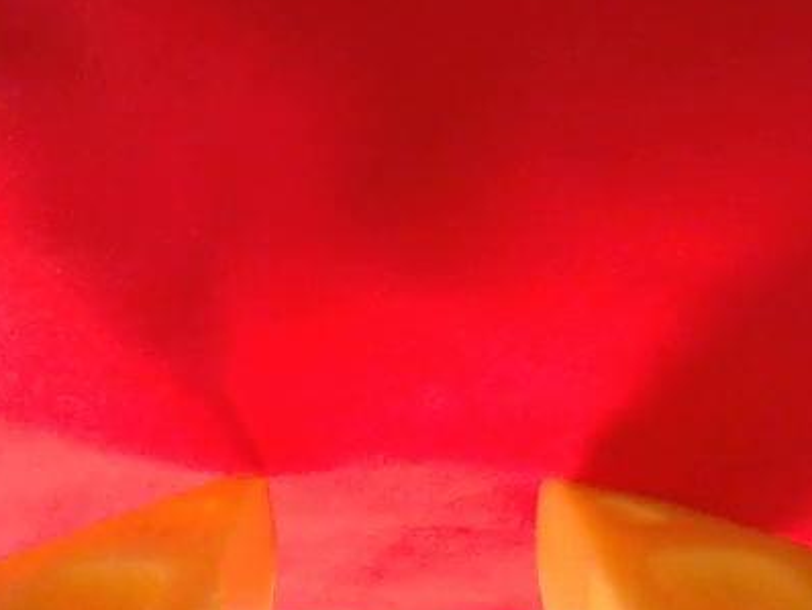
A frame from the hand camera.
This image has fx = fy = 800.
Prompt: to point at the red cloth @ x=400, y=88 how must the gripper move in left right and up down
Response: 0.0 inches left, 2.1 inches up.

